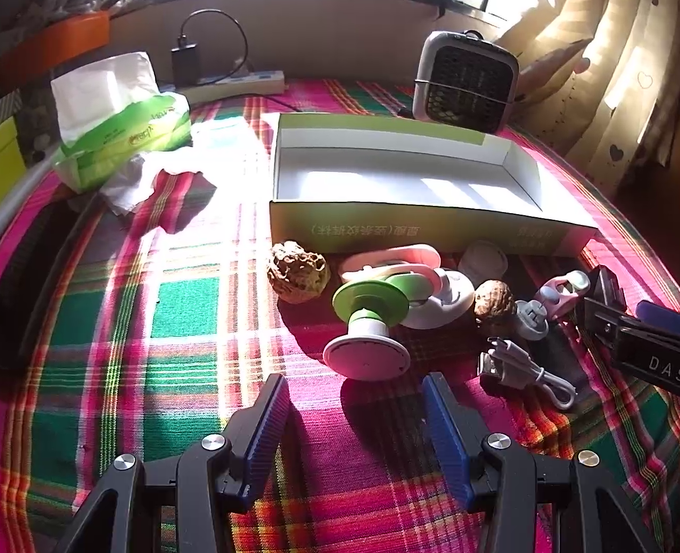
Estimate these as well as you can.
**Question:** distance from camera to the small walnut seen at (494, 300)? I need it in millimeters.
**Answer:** Approximately 135 millimeters

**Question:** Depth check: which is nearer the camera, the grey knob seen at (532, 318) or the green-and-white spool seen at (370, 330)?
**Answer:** The green-and-white spool

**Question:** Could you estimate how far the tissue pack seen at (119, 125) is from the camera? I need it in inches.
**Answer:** Approximately 8.8 inches

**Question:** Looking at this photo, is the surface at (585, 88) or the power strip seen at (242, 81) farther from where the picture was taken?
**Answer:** The surface at (585, 88)

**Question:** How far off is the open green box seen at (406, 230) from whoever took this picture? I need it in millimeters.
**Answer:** Approximately 170 millimeters

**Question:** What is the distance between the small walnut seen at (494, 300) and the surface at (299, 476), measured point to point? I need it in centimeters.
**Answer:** Approximately 11.4 centimeters

